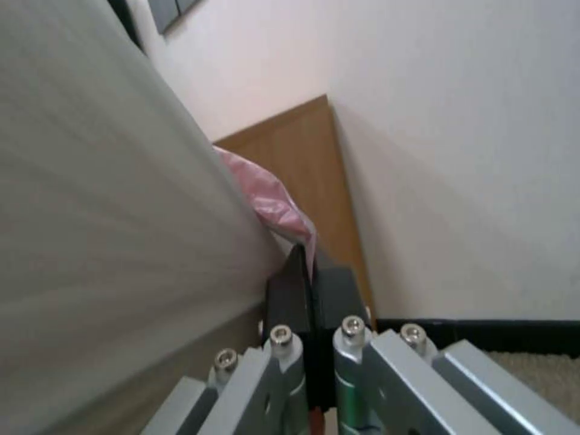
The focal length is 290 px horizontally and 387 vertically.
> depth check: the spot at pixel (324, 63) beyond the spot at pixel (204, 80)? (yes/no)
No
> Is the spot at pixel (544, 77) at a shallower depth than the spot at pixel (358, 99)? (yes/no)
Yes
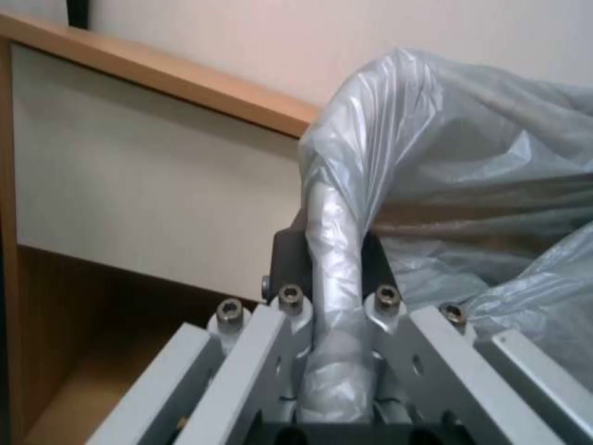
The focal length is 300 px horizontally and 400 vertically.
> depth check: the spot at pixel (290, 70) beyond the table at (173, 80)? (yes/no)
Yes
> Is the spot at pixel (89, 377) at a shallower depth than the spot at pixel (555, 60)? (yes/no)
Yes
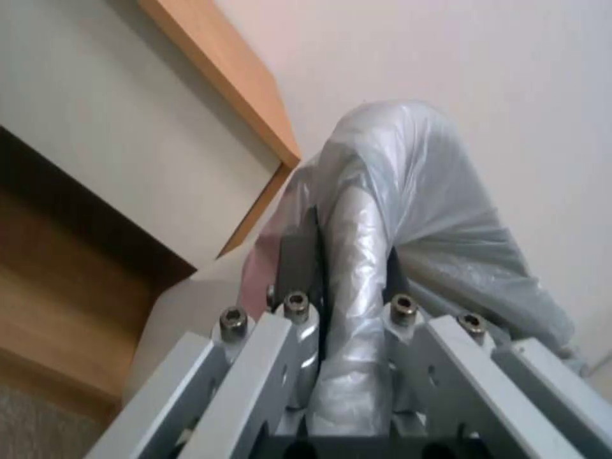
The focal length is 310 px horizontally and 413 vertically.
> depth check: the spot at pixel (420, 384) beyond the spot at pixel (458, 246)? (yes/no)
No
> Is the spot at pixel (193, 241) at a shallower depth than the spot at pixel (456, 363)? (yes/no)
No
